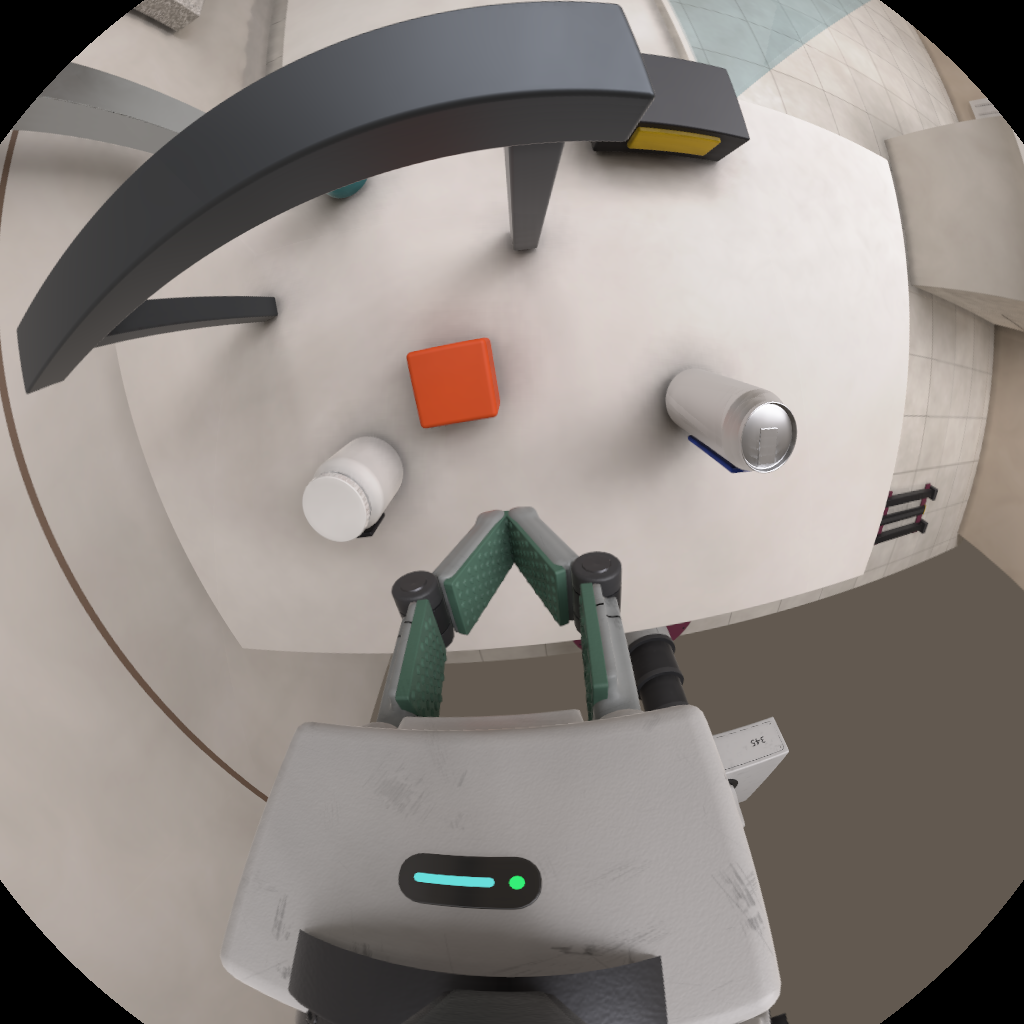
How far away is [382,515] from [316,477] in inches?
3.25

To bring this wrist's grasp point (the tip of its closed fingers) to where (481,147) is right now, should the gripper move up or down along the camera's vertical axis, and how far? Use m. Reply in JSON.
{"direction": "up", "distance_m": 0.116}

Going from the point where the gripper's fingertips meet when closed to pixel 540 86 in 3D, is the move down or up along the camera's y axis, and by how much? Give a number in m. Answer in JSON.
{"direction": "up", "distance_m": 0.108}

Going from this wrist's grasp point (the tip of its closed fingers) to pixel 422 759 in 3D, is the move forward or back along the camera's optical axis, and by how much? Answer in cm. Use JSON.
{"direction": "back", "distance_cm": 10.7}

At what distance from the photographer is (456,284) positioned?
0.270 meters

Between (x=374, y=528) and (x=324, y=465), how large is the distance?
0.068 m

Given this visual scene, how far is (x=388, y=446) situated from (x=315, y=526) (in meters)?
0.099

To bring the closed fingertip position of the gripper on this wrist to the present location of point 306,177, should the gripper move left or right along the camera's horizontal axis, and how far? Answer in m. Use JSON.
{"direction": "left", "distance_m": 0.055}

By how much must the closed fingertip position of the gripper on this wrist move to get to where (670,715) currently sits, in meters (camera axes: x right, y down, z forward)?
(0.026, 0.020, -0.106)

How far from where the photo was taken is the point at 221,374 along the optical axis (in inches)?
11.64

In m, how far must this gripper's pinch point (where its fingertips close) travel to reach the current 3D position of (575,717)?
0.101

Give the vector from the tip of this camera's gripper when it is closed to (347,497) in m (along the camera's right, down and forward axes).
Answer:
(-0.119, -0.024, 0.102)

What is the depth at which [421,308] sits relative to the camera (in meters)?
0.279

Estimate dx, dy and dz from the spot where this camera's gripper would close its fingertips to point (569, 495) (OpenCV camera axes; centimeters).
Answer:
(5.5, -2.9, 19.8)

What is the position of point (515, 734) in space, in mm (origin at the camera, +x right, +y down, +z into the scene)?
(1, 36, 54)

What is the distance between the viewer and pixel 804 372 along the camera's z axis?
11.33 inches

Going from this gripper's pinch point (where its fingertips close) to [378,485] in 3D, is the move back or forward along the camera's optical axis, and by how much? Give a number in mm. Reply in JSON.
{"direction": "forward", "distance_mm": 125}

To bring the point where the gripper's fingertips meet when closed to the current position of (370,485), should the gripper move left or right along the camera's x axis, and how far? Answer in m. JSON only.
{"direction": "left", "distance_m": 0.108}

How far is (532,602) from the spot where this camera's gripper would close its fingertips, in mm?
274

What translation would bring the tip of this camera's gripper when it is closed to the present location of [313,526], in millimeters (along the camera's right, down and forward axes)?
(-156, -2, 114)
